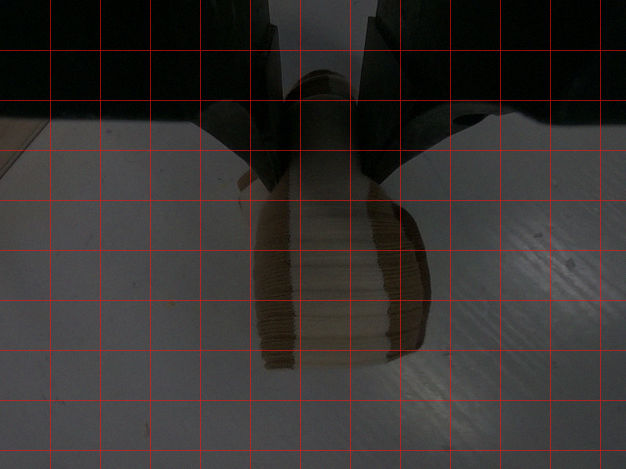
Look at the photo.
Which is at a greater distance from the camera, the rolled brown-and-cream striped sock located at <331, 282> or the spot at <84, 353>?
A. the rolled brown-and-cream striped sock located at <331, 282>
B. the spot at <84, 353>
B. the spot at <84, 353>
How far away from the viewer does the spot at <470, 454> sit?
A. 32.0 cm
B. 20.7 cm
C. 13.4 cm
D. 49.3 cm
C. 13.4 cm
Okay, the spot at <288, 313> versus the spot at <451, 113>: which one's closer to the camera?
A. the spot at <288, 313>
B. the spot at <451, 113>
B. the spot at <451, 113>
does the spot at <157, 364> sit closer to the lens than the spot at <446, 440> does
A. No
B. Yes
A. No
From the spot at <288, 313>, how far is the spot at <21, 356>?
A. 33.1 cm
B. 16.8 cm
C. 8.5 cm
B. 16.8 cm
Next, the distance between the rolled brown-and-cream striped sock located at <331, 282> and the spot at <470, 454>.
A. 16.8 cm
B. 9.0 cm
B. 9.0 cm
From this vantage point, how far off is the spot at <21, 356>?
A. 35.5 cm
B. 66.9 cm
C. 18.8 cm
C. 18.8 cm
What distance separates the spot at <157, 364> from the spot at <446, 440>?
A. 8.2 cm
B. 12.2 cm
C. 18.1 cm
B. 12.2 cm
